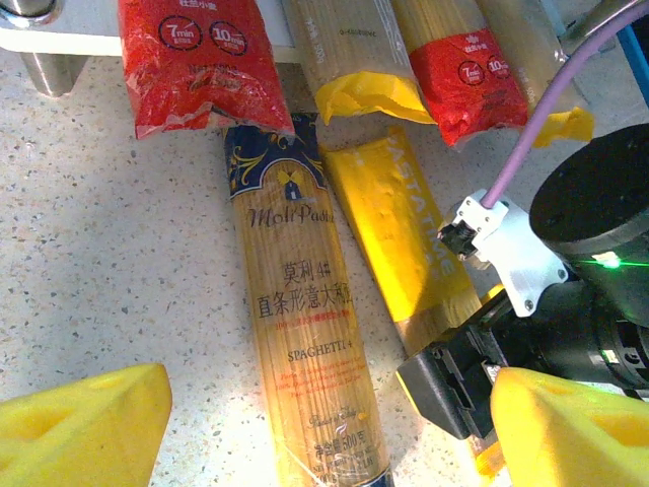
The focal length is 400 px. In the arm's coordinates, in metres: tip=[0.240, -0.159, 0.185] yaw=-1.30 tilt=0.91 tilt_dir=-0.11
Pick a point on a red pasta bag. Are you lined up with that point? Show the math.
Red pasta bag: at (199, 65)
Where the gripper would land if it went straight down: (210, 385)
Error right in the picture ≈ -0.036 m
Error up in the picture ≈ 0.149 m
Picture right, in the arm's axes = (cos(yaw), sin(yaw)) = (cos(-1.30), sin(-1.30)) = (0.267, -0.964)
Picture up, in the arm's axes = (-sin(yaw), cos(yaw)) = (0.964, 0.267)
Move = error right × picture right + error up × picture up = -0.036 × (0.267, -0.964) + 0.149 × (0.964, 0.267) = (0.134, 0.074) m
Target = tip + move = (0.240, -0.159) + (0.134, 0.074) = (0.374, -0.085) m
Distance to move = √(0.134² + 0.074²) = 0.153 m
Lined up (within 0.02 m)? 0.153 ≥ 0.02, so no
